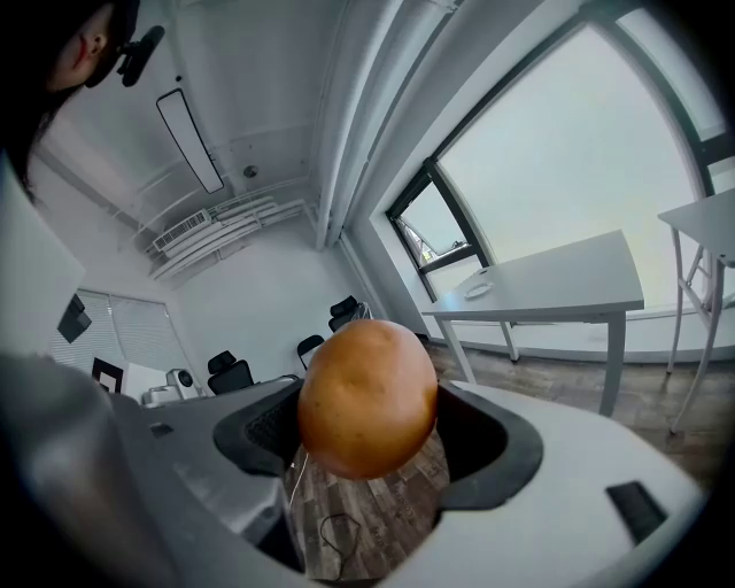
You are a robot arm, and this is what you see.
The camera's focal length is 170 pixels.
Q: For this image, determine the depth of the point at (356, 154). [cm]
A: Around 114.2 centimeters.
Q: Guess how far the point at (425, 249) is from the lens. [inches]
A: I'd say 86.2 inches.
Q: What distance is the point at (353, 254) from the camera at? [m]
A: Looks like 2.559 meters.
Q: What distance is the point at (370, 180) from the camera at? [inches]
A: Looks like 65.8 inches.
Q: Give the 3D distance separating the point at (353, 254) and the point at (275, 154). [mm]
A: Roughly 1861 millimeters.
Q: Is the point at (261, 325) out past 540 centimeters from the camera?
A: No
